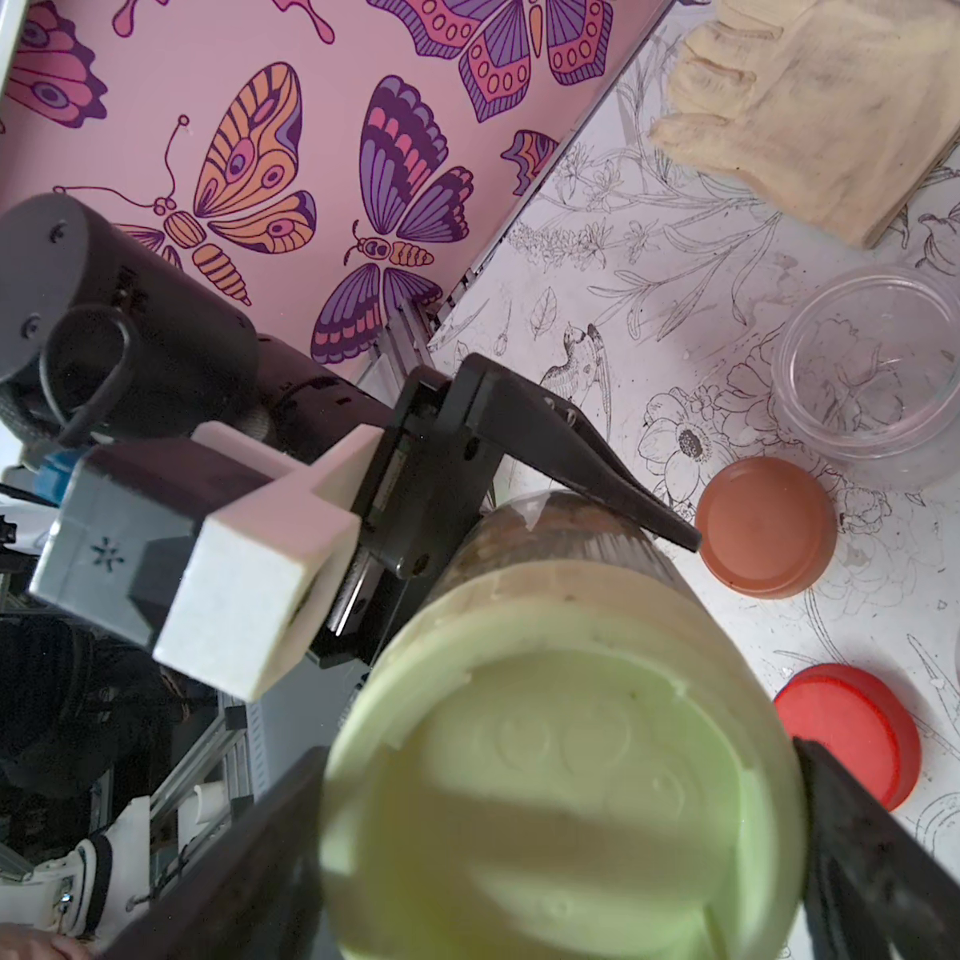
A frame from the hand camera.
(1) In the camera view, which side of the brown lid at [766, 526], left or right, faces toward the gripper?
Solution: Left
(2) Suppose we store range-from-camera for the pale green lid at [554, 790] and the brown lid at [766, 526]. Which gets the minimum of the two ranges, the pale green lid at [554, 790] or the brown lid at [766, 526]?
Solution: The pale green lid
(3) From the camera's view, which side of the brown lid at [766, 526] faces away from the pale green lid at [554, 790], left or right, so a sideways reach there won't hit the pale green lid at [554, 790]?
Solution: Right
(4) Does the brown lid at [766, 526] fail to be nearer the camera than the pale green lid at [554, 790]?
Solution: Yes
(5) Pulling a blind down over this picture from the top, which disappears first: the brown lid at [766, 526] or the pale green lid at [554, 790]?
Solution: The brown lid
